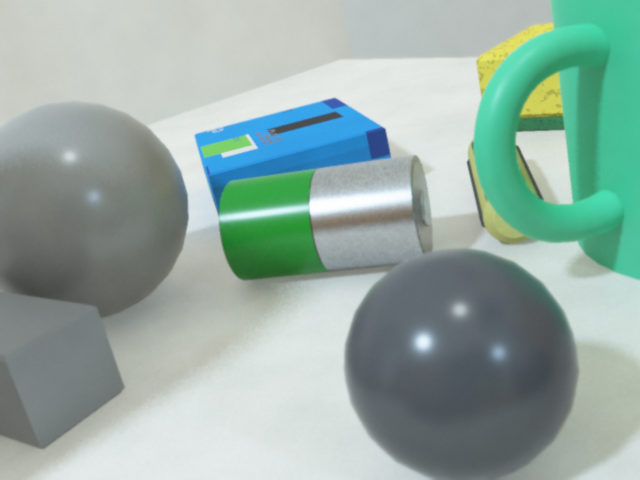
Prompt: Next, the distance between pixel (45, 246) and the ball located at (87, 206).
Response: approx. 16 millimeters

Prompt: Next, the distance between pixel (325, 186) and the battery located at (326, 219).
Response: approx. 10 millimeters

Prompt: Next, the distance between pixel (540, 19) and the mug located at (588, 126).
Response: approx. 2917 millimeters

